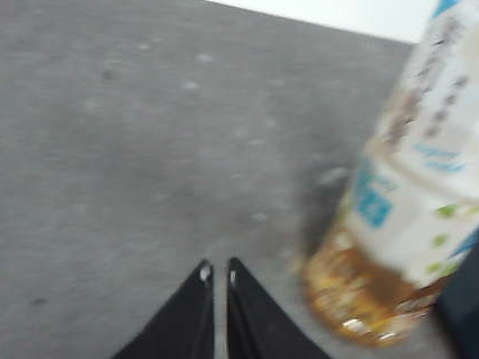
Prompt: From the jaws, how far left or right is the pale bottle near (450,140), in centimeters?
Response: It's 8.9 cm to the right.

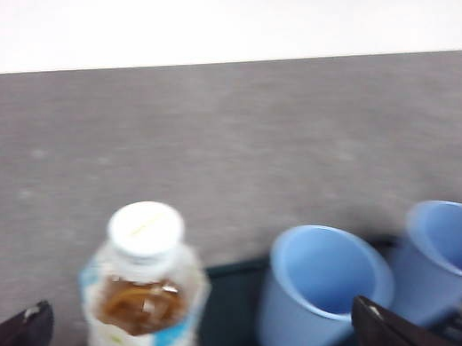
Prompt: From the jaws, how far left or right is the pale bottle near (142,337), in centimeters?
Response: It's 3.1 cm to the left.

